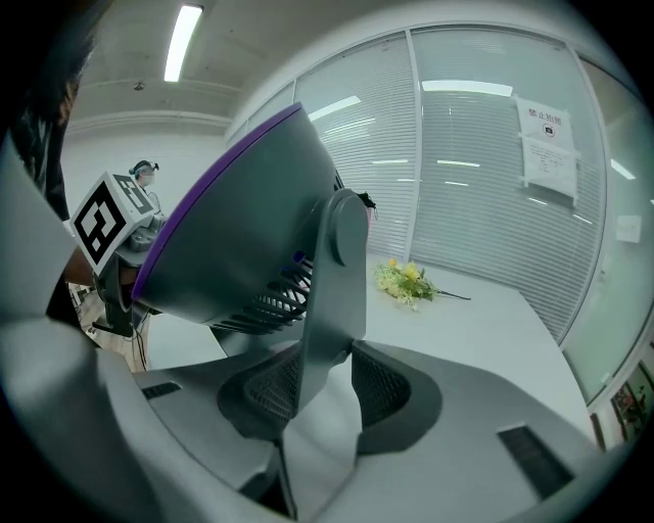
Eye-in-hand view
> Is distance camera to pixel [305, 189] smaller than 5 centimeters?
No
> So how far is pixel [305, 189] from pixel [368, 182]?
Approx. 93.3 centimeters
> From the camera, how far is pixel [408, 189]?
Approx. 72.1 centimeters
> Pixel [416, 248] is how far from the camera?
Approx. 77.4 centimeters
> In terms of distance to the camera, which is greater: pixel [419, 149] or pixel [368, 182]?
Pixel [368, 182]
